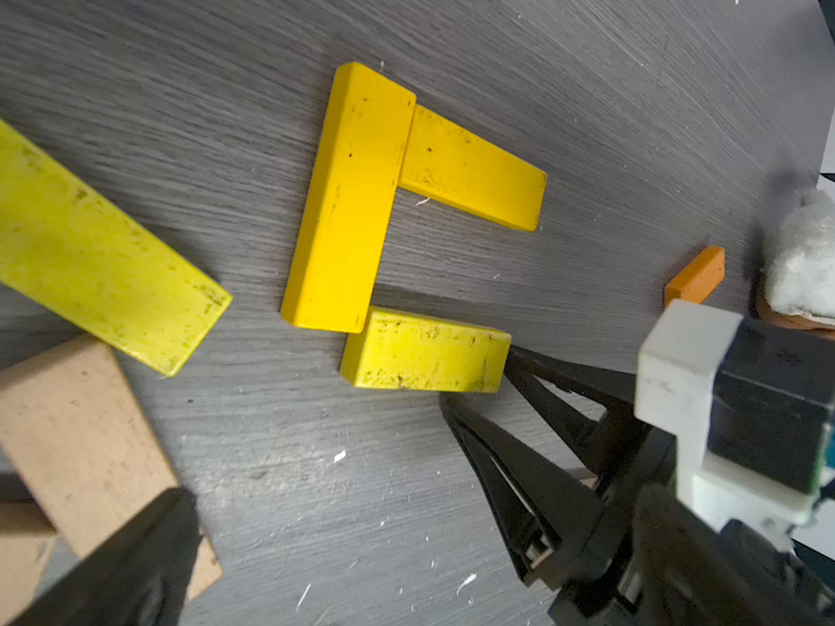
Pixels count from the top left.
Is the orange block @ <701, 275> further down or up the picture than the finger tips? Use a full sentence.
The orange block @ <701, 275> is further up in the picture.

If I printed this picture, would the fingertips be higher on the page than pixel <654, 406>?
No.

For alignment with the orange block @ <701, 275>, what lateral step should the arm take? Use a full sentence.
Lining my fingers up with the orange block @ <701, 275> takes a sideways move of 25.1cm to the right.

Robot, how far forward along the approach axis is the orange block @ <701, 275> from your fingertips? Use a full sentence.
To be level with the orange block @ <701, 275>, the gripper must still advance 27.2cm.

